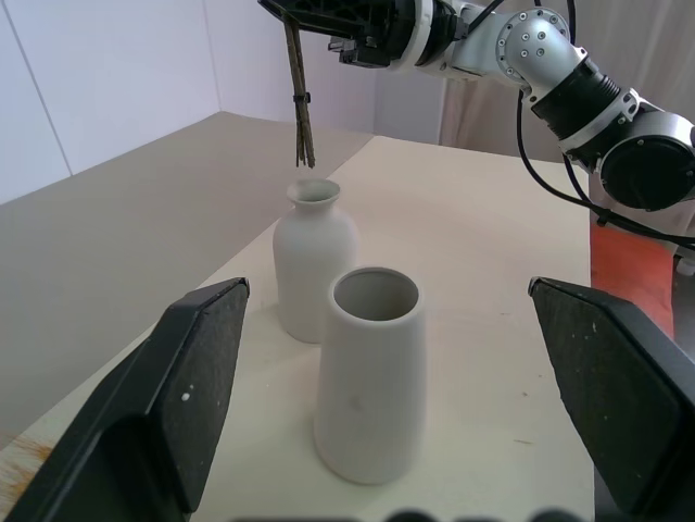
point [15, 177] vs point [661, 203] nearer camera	point [661, 203]
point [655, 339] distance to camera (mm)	68
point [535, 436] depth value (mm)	305
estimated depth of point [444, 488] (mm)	278
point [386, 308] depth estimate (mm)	263
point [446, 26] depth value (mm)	329
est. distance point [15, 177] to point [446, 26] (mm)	640
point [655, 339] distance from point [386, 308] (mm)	198
